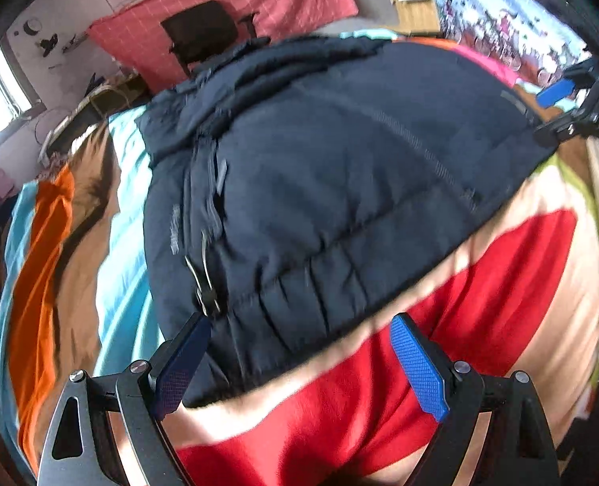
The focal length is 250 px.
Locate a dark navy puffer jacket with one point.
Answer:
(336, 172)

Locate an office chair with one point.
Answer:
(209, 33)

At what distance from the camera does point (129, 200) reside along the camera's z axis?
0.31 m

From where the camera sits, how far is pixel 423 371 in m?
0.07

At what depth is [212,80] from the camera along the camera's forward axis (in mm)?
284

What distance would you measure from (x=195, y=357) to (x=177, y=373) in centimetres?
1.5

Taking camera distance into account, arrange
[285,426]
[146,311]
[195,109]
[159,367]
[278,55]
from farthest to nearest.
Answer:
[195,109] → [278,55] → [146,311] → [285,426] → [159,367]

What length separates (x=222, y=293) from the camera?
0.367 feet

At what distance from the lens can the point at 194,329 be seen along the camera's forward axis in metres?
0.09

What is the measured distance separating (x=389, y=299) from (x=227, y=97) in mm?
297

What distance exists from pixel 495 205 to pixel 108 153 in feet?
2.15

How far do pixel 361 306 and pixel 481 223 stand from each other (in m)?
0.08

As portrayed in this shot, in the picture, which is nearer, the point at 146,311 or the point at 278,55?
the point at 146,311

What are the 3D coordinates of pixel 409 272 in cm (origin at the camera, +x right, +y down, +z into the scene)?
(5.1, 1.3, 10.5)

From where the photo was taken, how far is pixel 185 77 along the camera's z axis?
132.3 cm

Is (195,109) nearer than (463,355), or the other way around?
(463,355)

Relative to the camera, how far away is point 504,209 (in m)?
0.11

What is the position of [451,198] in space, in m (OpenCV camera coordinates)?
(0.080, -0.024, 0.109)

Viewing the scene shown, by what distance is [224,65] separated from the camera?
0.32 m
